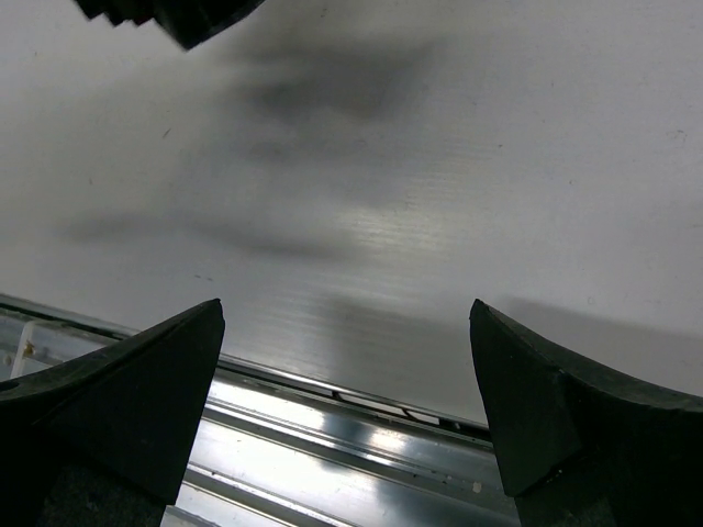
Give me the depth of pixel column 95, row 257. Answer in inches.
9.6 inches
Tell me if pixel column 301, row 201 is beyond 5 inches from the camera. Yes or no?
Yes
Is the distance from the camera to pixel column 500, row 141 greater than the distance to pixel column 112, row 310? Yes or no?
No
Estimate how far from the lens pixel column 153, row 96 is. Answer in inches.
9.9 inches
Is pixel column 687, row 146 nearer to the point the photo was taken from than pixel column 1, row 222? Yes or no?
Yes
need distance pixel column 687, row 146 to pixel column 301, row 201
Answer in inches.
6.1 inches
